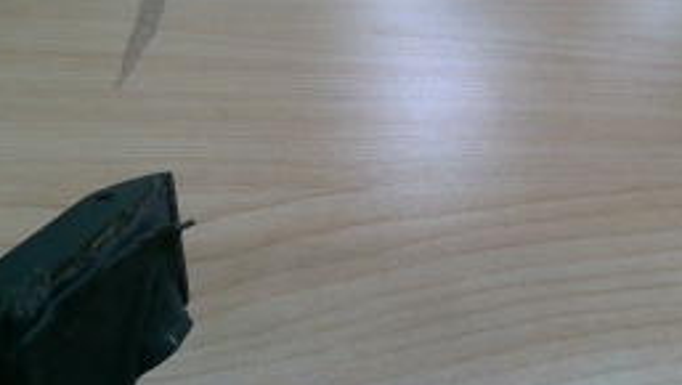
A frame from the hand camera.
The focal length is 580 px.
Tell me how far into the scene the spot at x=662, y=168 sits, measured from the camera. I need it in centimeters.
18.5cm

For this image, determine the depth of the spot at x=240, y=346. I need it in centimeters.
13.4cm

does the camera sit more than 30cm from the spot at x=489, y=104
no

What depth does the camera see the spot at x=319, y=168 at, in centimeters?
17.7cm

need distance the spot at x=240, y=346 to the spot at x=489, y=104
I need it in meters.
0.125m

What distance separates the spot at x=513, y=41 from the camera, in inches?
9.5in

